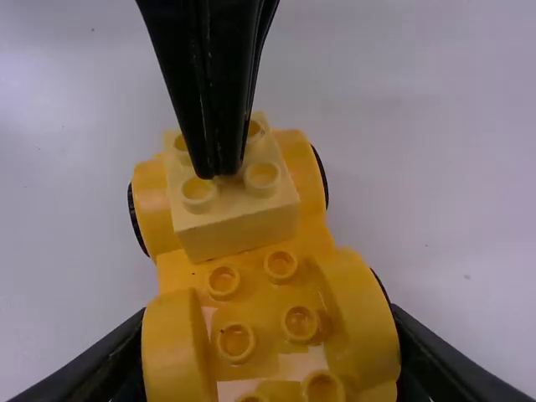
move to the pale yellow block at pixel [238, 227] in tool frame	left 0.9 centimetres, then up 2.9 centimetres, then forward 0.7 centimetres
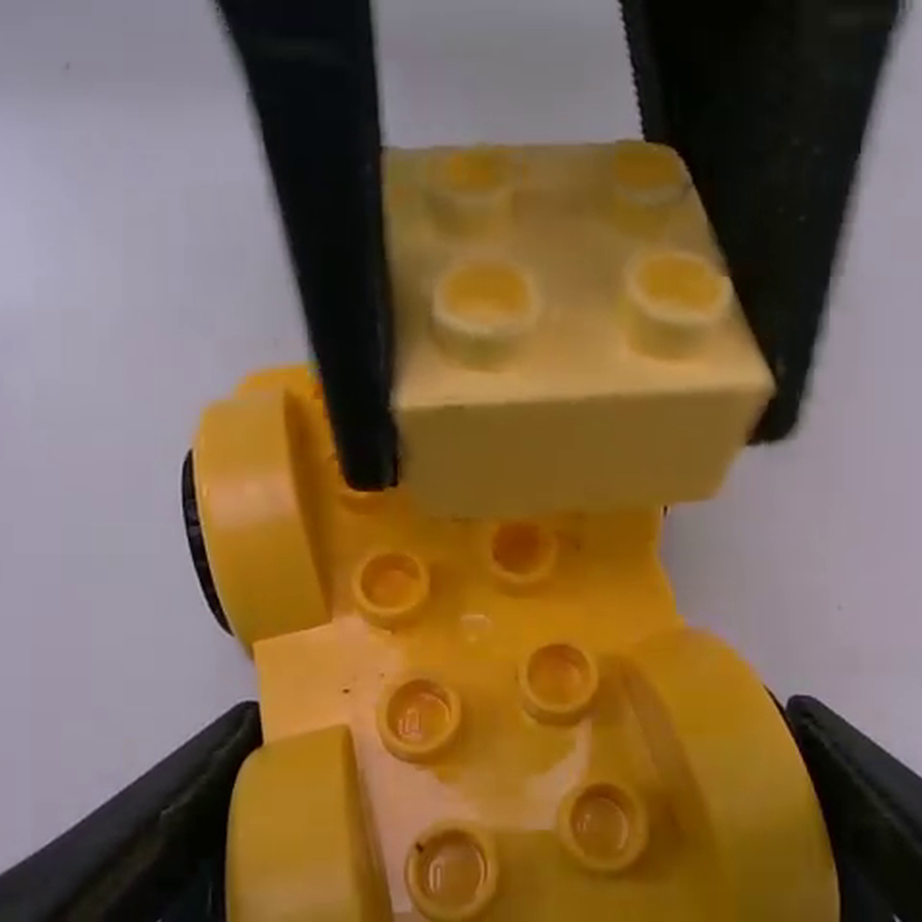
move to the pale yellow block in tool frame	right 0.2 centimetres, then up 5.3 centimetres, then back 1.0 centimetres
